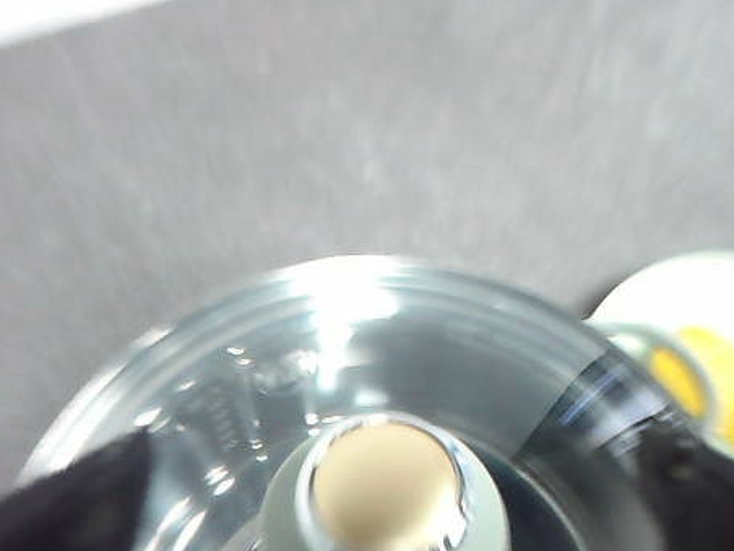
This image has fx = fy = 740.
Q: Quick one: depth of the surface at x=194, y=379? Use inches. Answer in a sentence.
A: The surface at x=194, y=379 appears at a camera distance of 11.0 inches.
Q: So how far away from us is the surface at x=302, y=538 in this picture? Use inches. Answer in a sentence.
A: In this image, the depth of the surface at x=302, y=538 is roughly 7.5 inches.
Q: Camera-wise, the surface at x=140, y=153 or the surface at x=463, y=403, which is closer? Answer in a sentence.
A: In the depth comparison of the surface at x=140, y=153 and the surface at x=463, y=403, the closer one is the surface at x=463, y=403.
Q: Camera-to-surface at x=309, y=31 range? Use inches. Answer in a sentence.
A: By my estimate, the surface at x=309, y=31 is 25.6 inches from the camera.
Q: Along the viewing direction, how far away is the surface at x=236, y=265? Use inches. Answer in a sentence.
A: Along the camera's viewing axis, the surface at x=236, y=265 is 19.2 inches out.
Q: Between the surface at x=194, y=379 and the surface at x=309, y=31, what's the distance? Use inches. Answer in a sentence.
A: The vector from the surface at x=194, y=379 to the surface at x=309, y=31 has a length of 17.6 inches.
Q: what depth is the surface at x=473, y=233 at
Use inches. Answer in a sentence.
A: In camera coordinates, the surface at x=473, y=233 has a depth of 20.0 inches.
